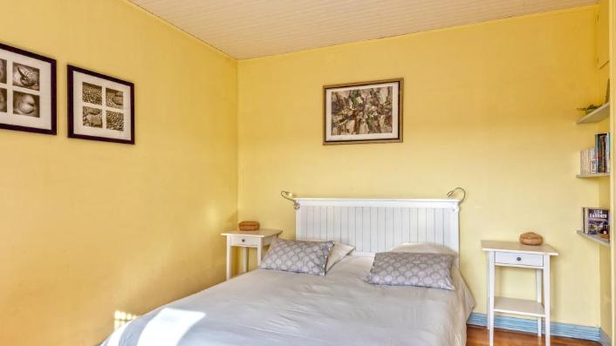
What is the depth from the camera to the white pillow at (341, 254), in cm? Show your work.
Opposite edges: (326, 268), (354, 247)
Real size across the line of sight: about 32.3 cm
Apparent size = sqrt((354 - 326)^2 + (268 - 247)^2) = 35 px
Focal length: about 350 px
Distance = focal length * real size / apparent size = 350 * 32.3 / 35 = 323.0 cm
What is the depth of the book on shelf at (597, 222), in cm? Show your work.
Opposite edges: (595, 207), (595, 235)
Real size across the line of sight: about 21.4 cm
Apparent size = 235 - 207 = 28 px
Distance = focal length * real size / apparent size = 350 * 21.4 / 28 = 267.5 cm
